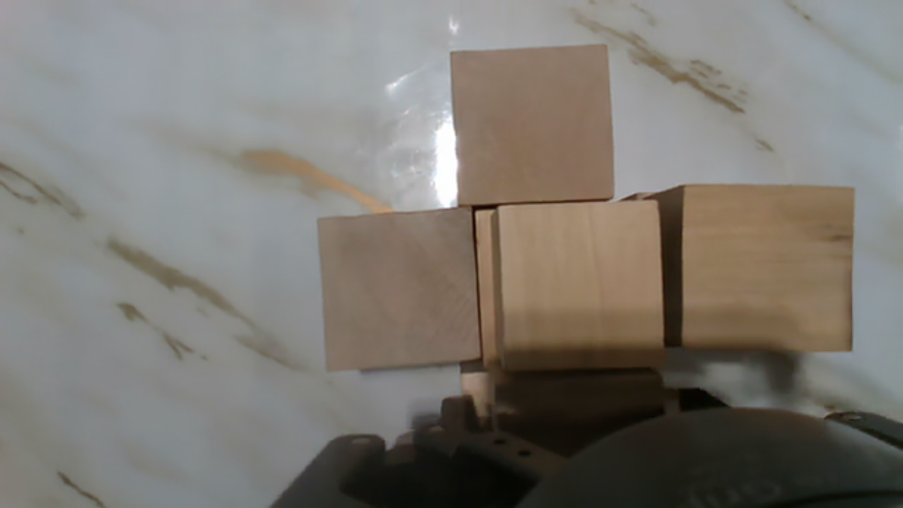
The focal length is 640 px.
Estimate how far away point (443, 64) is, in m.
0.297
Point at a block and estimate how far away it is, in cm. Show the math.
Location: (531, 96)
Edge pixels: (456, 128), (611, 122)
Apparent size = sqrt((611 - 456)^2 + (128 - 122)^2) = 155 px
Actual size ≈ 5.7 cm
Distance from the camera = focal length * actual size / apparent size = 640 * 5.7 / 155 = 23.5 cm
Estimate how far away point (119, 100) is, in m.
0.298
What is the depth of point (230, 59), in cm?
29.8
